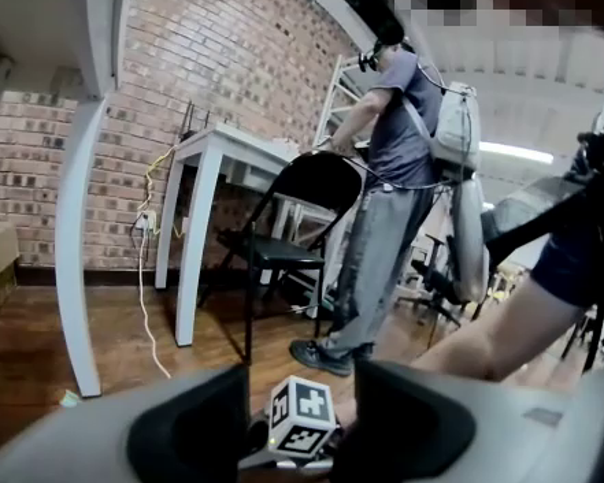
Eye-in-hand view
* **sensor-to-pixel 265,360 distance:** 68 cm.
* **farther from lens, pixel 240,86 or the folding chair at 299,218:** The folding chair at 299,218.
* **nearer of pixel 171,268 and pixel 277,370:** Pixel 277,370.
* **depth at the standing person at 395,177:** 63 cm.
